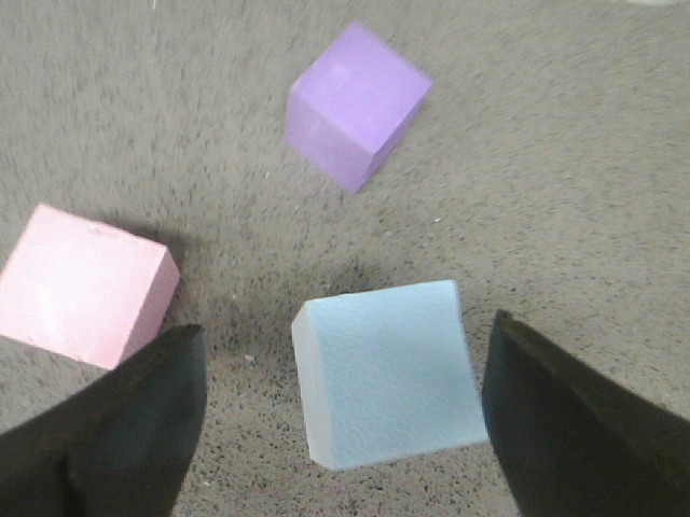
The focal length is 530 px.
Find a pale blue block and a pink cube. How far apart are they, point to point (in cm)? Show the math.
Pale blue block: pixel (386, 377), depth ≈ 18.9 cm
Pink cube: pixel (87, 288), depth ≈ 23.9 cm
Gap across the image ≈ 13.3 cm
Depth gap = 23.9 − 18.9 = 5.0 cm
Total distance = √(gap across the image² + depth gap²) = √(13.3² + 5.0²) = 14.2 cm
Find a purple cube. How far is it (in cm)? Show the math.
Position in the image: (353, 105)
Opposite edges: (309, 160), (394, 51)
Size in pixels = √((394 − 309)² + (160 − 51)²) = 138 px
Real size ≈ 8.3 cm
Distance from the camera = focal length × real size / size in pixels = 530 × 8.3 / 138 = 31.9 cm
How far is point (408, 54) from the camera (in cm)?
38.3
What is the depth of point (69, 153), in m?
0.32
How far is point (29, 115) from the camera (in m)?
0.32
